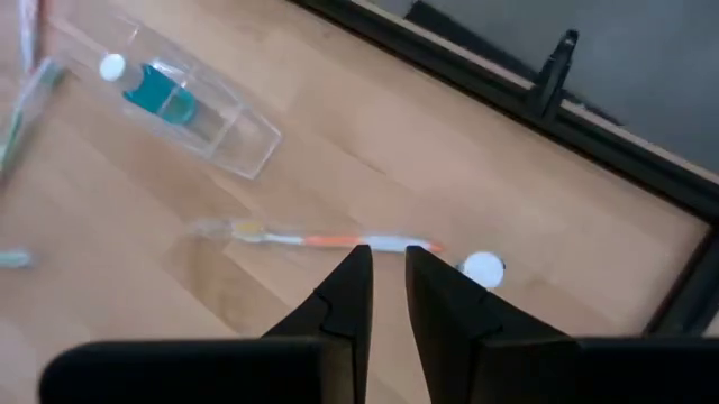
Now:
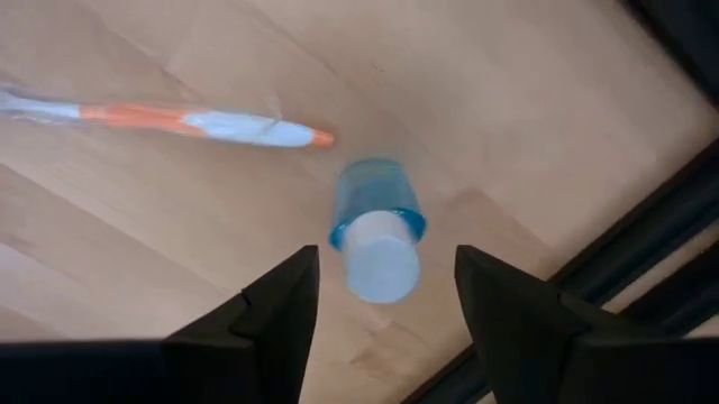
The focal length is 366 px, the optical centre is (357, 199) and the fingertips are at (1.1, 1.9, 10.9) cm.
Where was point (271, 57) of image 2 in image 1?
[407, 206]
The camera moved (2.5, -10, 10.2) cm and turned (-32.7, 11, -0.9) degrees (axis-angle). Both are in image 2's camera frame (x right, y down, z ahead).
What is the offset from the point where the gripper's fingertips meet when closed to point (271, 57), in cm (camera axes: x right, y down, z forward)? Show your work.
Match in image 1: (407, 206)
Lens distortion: small
With the camera's turn undone = (407, 206) rotated by (32.7, -11, 0.9) degrees = (339, -26)
Shift in y = -26 - 57 = -83 px
Pixels from centre = -26 - 199 = -225 px
Depth = (focal length * move down - pixels from centre * move ahead) / shift = (366 * (-10) - (-225) * 10.2) / (-83) = (-3660 - (-2295)) / (-83) = -1365 / (-83) = 16.4 cm
Right of the camera = (x - centre x) * depth / focal length = (271 - 357) * 16.4 / 366 = -3.9 cm
Down from the camera = (y - centre y) * depth / focal length = (57 - 199) * 16.4 / 366 = -6.4 cm
From the fingertips = (right, down, depth) - fingertips = (-3.9, -6.4, 16.4) - (1.1, 1.9, 10.9) = (-5.0, -8.3, 5.5) cm
Between the fingers? no
